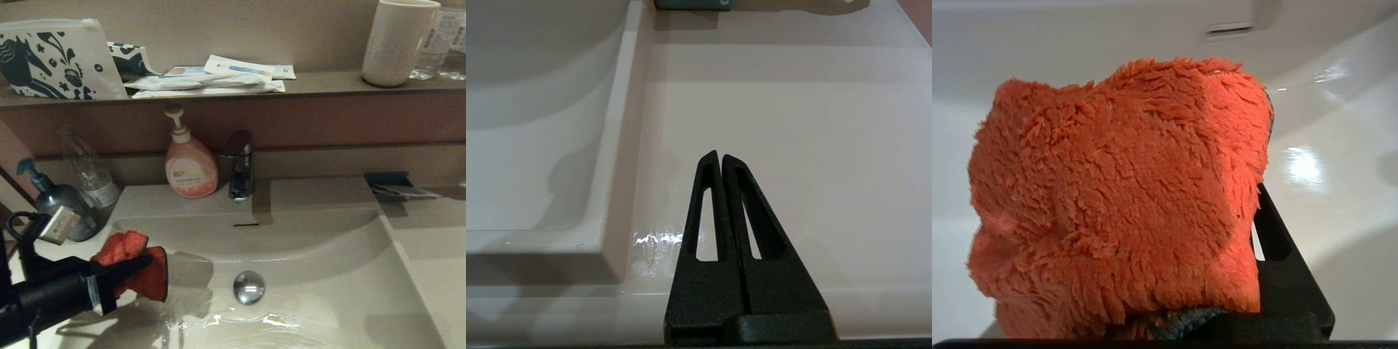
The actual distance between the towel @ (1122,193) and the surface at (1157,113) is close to 0.022 m.
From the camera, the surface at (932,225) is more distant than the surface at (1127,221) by 0.136 m.
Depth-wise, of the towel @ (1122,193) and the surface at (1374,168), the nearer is the towel @ (1122,193).
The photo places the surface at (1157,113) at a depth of 0.080 m.
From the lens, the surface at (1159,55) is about 0.306 m away.
